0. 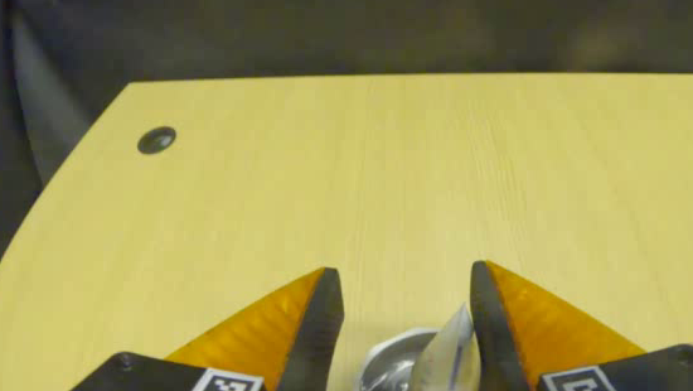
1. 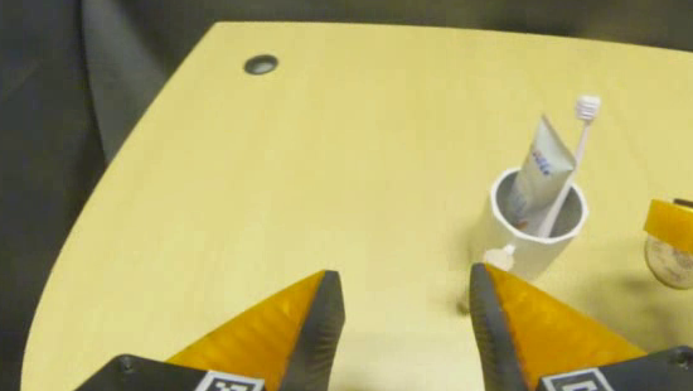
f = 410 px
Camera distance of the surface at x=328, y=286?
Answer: ~14.4 cm.
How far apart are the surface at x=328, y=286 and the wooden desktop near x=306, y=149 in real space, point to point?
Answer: ~32.4 cm.
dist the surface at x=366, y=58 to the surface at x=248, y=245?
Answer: ~36.7 cm.
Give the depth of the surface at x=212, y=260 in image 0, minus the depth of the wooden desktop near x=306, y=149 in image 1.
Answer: -12.3 cm.
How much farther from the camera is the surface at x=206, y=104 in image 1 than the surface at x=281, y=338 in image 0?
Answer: 40.6 cm.
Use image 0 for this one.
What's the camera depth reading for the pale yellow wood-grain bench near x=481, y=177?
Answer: ~36.2 cm.
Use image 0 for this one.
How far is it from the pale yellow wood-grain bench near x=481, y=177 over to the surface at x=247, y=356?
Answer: ~31.2 cm.
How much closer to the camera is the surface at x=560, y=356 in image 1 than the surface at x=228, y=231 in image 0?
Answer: 25.9 cm.
